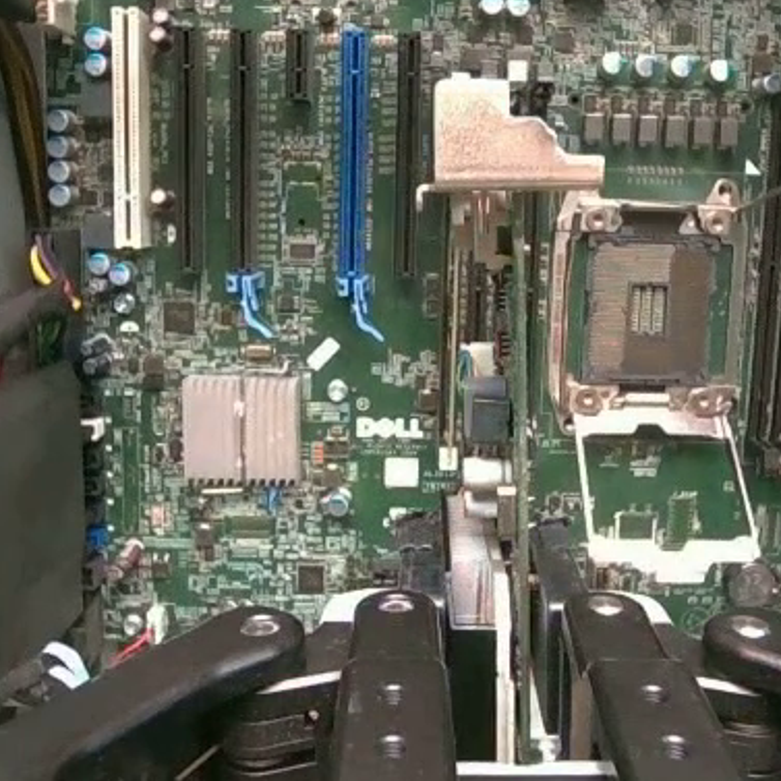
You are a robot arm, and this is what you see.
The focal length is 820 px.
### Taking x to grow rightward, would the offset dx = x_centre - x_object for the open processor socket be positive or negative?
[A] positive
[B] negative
[B]

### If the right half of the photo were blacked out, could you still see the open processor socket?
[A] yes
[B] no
[B]

